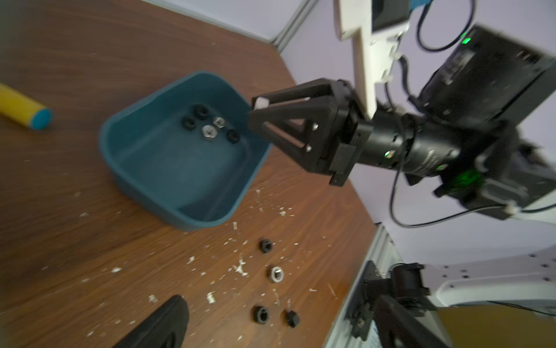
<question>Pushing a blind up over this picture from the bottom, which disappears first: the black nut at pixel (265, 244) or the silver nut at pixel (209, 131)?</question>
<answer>the black nut</answer>
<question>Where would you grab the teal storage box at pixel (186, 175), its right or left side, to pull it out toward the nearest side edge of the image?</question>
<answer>left</answer>
